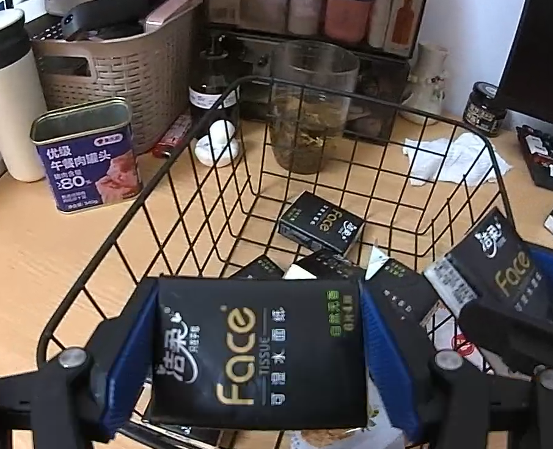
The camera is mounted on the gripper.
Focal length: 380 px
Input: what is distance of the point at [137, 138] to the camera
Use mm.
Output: 373
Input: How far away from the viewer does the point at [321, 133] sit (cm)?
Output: 36.8
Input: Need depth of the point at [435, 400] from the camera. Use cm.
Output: 7.1
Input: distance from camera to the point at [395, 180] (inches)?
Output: 16.0
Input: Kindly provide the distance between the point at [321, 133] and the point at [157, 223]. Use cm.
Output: 18.3
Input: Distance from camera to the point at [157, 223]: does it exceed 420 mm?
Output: no
